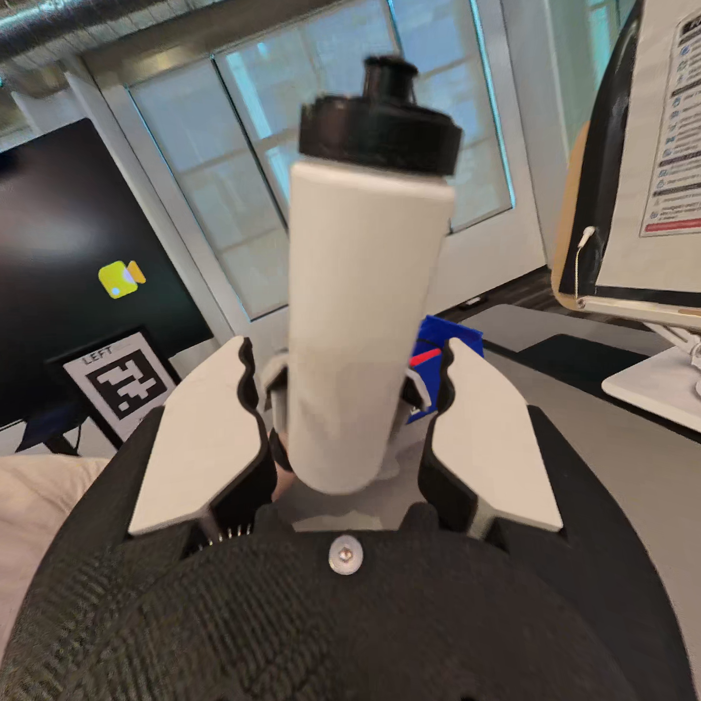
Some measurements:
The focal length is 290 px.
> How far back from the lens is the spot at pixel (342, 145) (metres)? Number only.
0.103
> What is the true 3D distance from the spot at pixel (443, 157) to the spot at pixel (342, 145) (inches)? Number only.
1.4
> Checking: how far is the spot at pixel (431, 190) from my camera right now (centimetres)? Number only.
10.6
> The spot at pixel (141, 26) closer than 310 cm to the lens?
yep
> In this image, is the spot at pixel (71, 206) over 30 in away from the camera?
yep
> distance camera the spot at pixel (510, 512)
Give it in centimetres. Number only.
6.0
